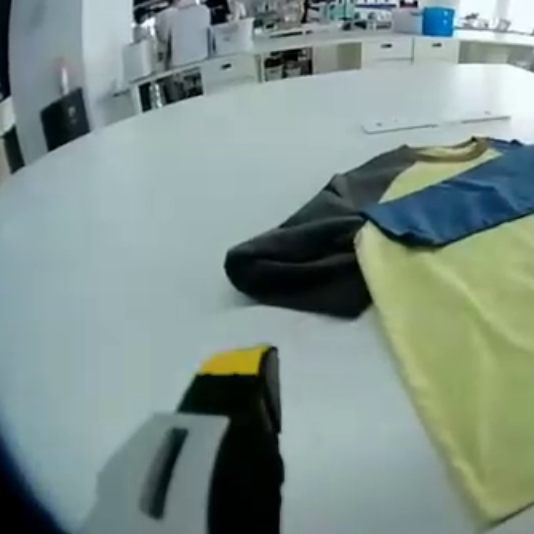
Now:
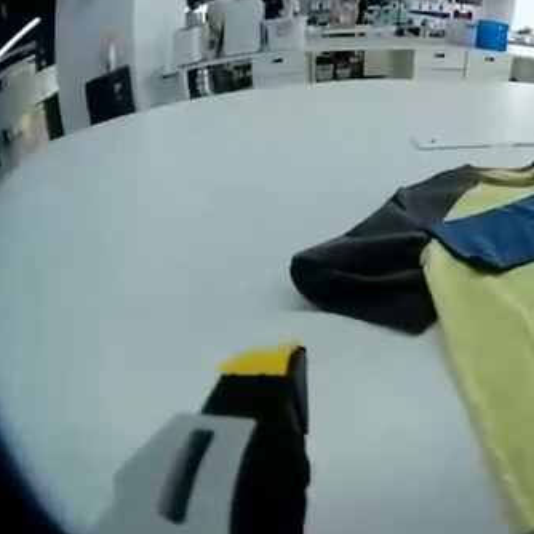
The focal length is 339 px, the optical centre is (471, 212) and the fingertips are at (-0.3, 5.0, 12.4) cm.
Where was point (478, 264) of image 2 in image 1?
[412, 241]
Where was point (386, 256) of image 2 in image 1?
[319, 243]
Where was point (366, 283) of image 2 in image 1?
[299, 270]
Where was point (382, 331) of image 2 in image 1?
[318, 319]
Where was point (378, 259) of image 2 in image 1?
[311, 247]
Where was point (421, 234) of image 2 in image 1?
[355, 217]
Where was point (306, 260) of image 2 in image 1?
[240, 254]
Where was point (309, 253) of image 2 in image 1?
[243, 247]
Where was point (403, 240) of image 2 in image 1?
[337, 225]
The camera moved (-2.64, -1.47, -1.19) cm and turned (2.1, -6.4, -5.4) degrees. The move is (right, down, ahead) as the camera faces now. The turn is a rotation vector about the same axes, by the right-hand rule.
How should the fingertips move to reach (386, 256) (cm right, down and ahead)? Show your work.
Same point in image 1: (319, 243)
Lens distortion: too large to triangulate
Depth ≈ 30.2 cm
Right of the camera ≈ -7.8 cm
Down from the camera ≈ 4.0 cm
Offset = (right, down, depth) − fingertips = (-7.8, 4.0, 30.2) − (-0.3, 5.0, 12.4) = (-7.5, -1.0, 17.8) cm
Would closing now pinch that exact spot? no
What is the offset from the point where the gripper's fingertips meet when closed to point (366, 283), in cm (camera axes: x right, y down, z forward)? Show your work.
Same point in image 1: (299, 270)
Lens distortion: too large to triangulate
Depth ≈ 27.8 cm
Right of the camera ≈ -9.0 cm
Down from the camera ≈ 6.1 cm
Offset = (right, down, depth) − fingertips = (-9.0, 6.1, 27.8) − (-0.3, 5.0, 12.4) = (-8.7, 1.1, 15.4) cm
Would closing now pinch that exact spot? no
